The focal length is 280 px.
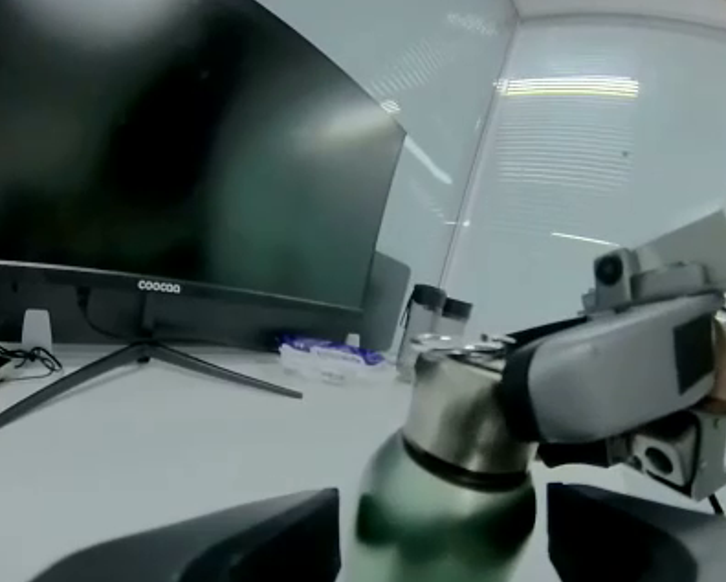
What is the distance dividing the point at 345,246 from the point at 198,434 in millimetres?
327

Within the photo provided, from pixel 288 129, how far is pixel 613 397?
418 mm

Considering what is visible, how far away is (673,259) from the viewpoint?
0.083 metres

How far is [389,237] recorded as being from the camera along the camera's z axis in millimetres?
734

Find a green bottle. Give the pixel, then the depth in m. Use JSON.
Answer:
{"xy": [435, 560], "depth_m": 0.051}

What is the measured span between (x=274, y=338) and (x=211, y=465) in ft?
1.048

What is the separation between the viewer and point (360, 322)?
2.110ft

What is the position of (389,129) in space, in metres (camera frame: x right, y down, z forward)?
(0.035, -0.288, 0.478)

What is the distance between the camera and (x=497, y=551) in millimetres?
49

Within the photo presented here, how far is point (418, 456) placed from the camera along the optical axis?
0.219 feet

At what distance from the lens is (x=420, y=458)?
6.6cm

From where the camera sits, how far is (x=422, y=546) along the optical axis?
0.054 metres

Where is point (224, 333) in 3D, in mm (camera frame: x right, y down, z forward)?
(-217, 58, 426)

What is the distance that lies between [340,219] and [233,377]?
0.882 feet

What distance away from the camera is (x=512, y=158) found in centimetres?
85.4

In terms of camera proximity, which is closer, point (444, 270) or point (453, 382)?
point (453, 382)

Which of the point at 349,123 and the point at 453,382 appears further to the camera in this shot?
the point at 349,123

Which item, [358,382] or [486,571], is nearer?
[486,571]
